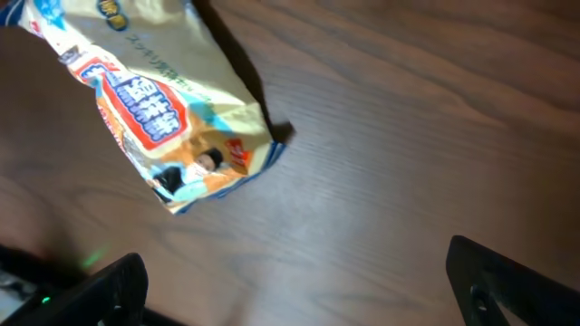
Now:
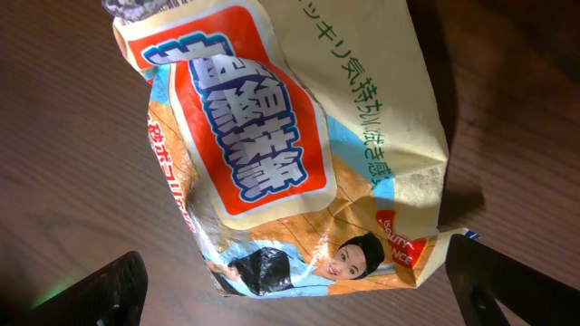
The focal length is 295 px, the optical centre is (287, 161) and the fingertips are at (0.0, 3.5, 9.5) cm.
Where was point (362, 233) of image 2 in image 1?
[209, 147]
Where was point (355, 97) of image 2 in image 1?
[167, 79]
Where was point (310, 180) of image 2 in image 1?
[182, 126]
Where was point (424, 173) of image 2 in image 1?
[241, 113]
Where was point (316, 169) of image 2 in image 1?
[183, 119]
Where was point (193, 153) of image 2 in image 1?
[119, 119]
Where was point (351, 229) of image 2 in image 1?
[203, 146]
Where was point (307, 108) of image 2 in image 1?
[167, 89]
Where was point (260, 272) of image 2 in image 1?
[169, 180]
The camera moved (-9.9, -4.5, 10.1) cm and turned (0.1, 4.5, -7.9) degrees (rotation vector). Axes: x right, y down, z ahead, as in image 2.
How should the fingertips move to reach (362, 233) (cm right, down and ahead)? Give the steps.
Match in image 1: (209, 147)
Lens distortion: small
Corrected for the turn = (209, 147) rotated by (-0.1, -4.5, 7.9) degrees = (186, 135)
Disparity in x = 186 - 362 = -176 px
Pixels from centre = 186 - 287 = -101 px
Depth = (focal length × move right - pixels from centre × move ahead) / disparity = (295 × (-9.9) - (-101) × 10.1) / (-176) = (-2920.5 - (-1020.1)) / (-176) = -1900.4 / (-176) = 10.8 cm
Right of the camera = (x - centre x) × depth / focal length = (362 - 287) × 10.8 / 295 = 2.7 cm
Down from the camera = (y - centre y) × depth / focal length = (233 - 161) × 10.8 / 295 = 2.6 cm
From the fingertips = (right, down, depth) - fingertips = (2.7, 2.6, 10.8) - (0.0, 3.5, 9.5) = (2.7, -0.9, 1.3) cm
Between the fingers? no
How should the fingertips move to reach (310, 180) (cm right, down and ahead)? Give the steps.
Match in image 1: (182, 126)
Lens distortion: small
Corrected for the turn = (182, 126) rotated by (-0.1, -4.5, 7.9) degrees = (161, 109)
Disparity in x = 161 - 310 = -149 px
Pixels from centre = 161 - 287 = -126 px
Depth = (focal length × move right - pixels from centre × move ahead) / disparity = (295 × (-9.9) - (-126) × 10.1) / (-149) = (-2920.5 - (-1272.6)) / (-149) = -1647.9 / (-149) = 11.1 cm
Right of the camera = (x - centre x) × depth / focal length = (310 - 287) × 11.1 / 295 = 0.9 cm
Down from the camera = (y - centre y) × depth / focal length = (180 - 161) × 11.1 / 295 = 0.7 cm
From the fingertips = (right, down, depth) - fingertips = (0.9, 0.7, 11.1) - (0.0, 3.5, 9.5) = (0.9, -2.8, 1.6) cm
Between the fingers? no
